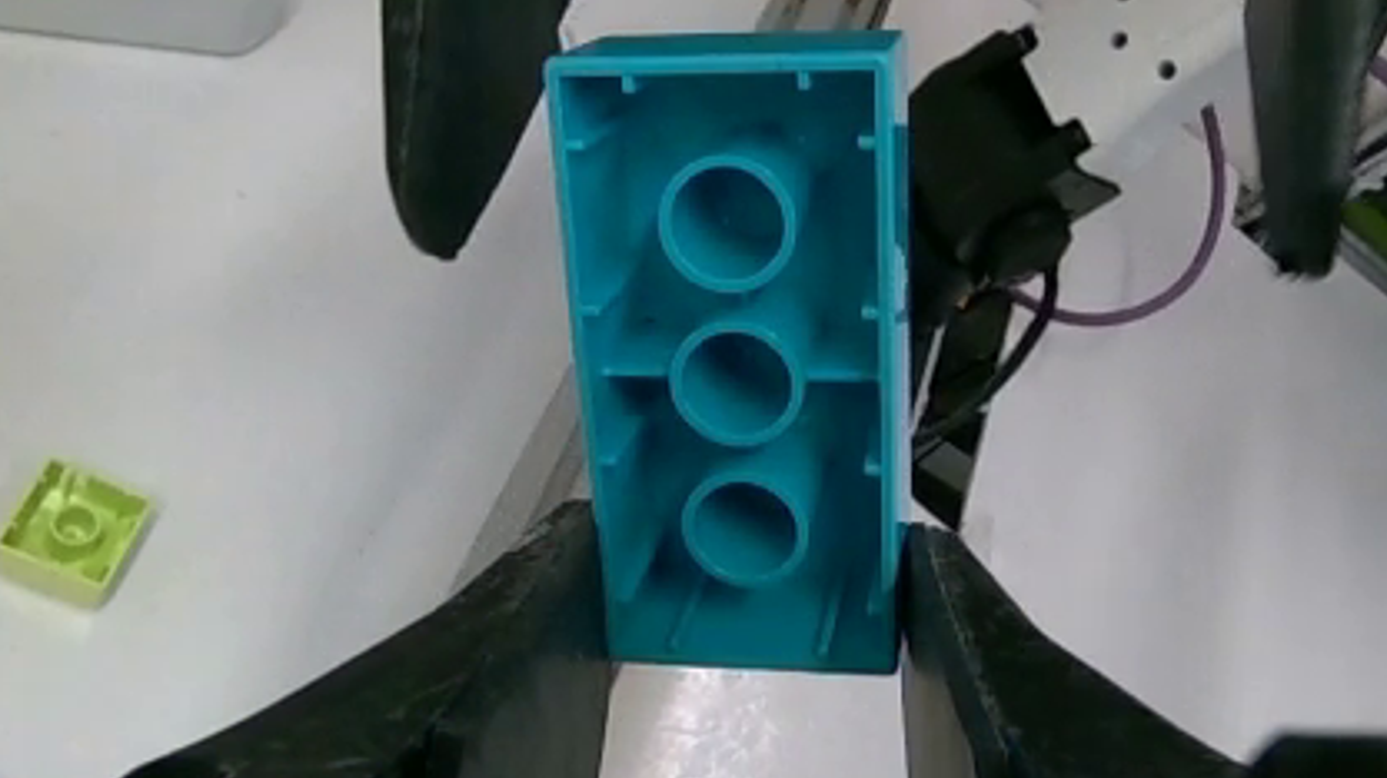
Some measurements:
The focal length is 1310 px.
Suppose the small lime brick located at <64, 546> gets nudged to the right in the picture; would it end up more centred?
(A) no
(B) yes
(B)
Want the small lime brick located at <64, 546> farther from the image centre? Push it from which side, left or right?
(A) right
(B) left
(A)
